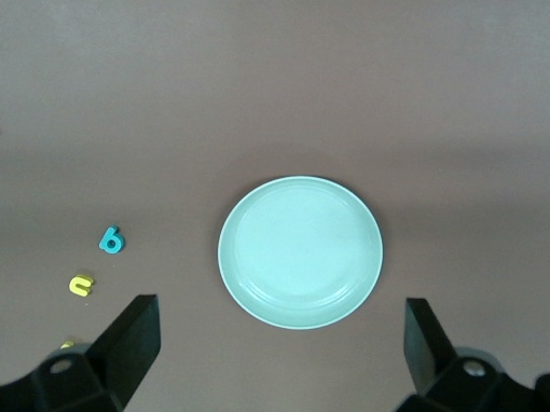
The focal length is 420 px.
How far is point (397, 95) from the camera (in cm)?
49.1
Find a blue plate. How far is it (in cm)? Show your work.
Position in the image: (300, 252)
Endpoints: (218, 252), (382, 252)
Apparent size = 382 - 218 = 164 px
True size ≈ 19.8 cm
Distance = focal length × true size / apparent size = 420 × 19.8 / 164 = 50.7 cm
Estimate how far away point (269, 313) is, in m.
0.525
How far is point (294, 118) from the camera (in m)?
0.493
